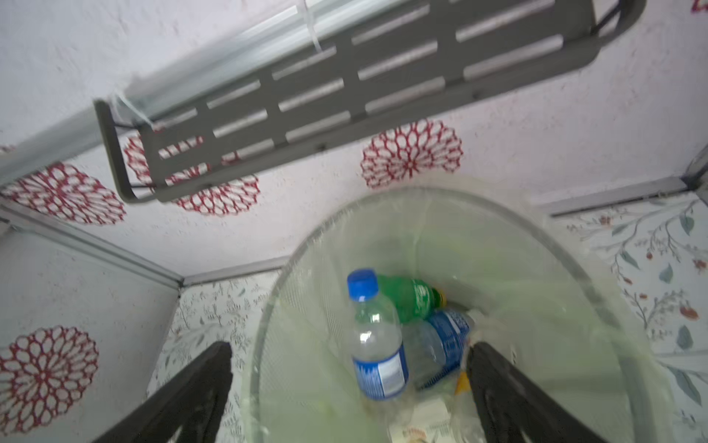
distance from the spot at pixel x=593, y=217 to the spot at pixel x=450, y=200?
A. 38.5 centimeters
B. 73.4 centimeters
A. 38.5 centimeters
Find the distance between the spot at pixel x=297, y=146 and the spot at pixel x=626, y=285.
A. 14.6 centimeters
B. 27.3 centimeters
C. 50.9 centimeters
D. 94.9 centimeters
C. 50.9 centimeters
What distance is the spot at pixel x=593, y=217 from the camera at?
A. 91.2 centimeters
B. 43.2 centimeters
B. 43.2 centimeters
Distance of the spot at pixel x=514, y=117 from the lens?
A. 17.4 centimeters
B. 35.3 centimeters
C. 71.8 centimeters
B. 35.3 centimeters
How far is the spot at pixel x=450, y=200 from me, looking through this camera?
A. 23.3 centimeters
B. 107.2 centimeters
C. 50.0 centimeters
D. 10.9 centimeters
A. 23.3 centimeters
